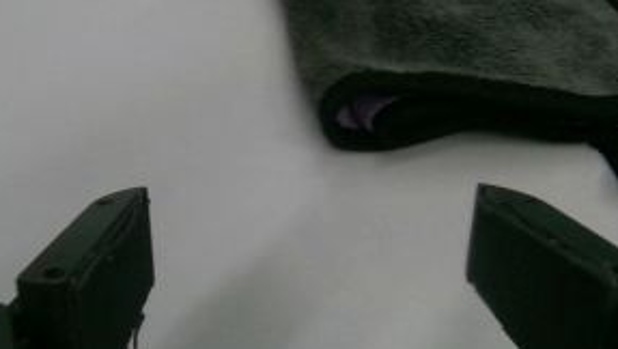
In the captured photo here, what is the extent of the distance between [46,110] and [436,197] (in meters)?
0.152

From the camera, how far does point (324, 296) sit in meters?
0.149

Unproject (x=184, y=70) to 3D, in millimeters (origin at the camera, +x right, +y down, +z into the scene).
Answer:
(-53, -44, 194)

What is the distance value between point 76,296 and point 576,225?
8.1 cm

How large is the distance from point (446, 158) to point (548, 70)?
0.049 m

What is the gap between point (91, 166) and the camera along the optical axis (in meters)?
0.162

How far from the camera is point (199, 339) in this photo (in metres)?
0.135

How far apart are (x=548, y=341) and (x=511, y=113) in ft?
0.394

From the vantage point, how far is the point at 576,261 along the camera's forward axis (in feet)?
0.242

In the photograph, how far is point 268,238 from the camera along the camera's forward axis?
0.157 m

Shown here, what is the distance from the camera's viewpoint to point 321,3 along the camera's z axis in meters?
0.199

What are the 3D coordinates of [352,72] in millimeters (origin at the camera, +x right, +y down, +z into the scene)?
(14, -35, 165)

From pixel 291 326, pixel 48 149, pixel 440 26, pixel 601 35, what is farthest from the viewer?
pixel 601 35

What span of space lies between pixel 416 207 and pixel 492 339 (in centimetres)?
4.9

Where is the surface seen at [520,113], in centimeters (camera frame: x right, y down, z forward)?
(7.8, -2.3, 18.3)

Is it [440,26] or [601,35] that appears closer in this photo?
[440,26]

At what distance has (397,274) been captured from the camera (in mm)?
157

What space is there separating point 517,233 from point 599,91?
13.4 centimetres

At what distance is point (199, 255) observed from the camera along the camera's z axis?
0.149 metres

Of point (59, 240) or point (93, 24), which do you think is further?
point (93, 24)

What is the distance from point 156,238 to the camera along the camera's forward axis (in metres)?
0.151

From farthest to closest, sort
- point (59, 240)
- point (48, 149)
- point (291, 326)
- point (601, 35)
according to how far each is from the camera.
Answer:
point (601, 35)
point (48, 149)
point (291, 326)
point (59, 240)

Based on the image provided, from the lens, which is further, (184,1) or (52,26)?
(184,1)
